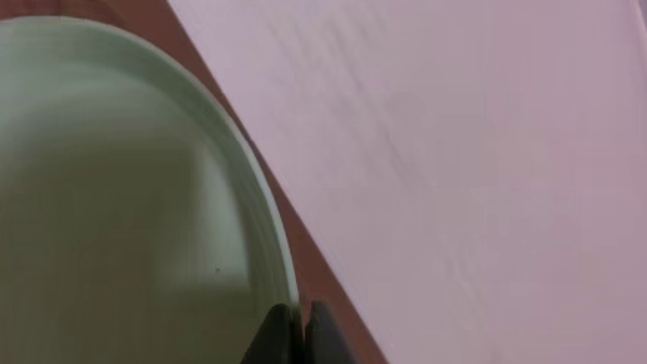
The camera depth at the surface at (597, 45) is 42.3 centimetres.
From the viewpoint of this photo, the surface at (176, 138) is 13.5 centimetres away.
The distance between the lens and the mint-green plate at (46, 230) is 14.3 centimetres.
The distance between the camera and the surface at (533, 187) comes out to 49.7 centimetres.
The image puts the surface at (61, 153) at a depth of 14.2 centimetres.
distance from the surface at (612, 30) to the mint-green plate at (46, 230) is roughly 45.2 centimetres
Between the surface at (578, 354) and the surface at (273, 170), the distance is 42.8 centimetres.
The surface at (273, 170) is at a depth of 53.6 centimetres.
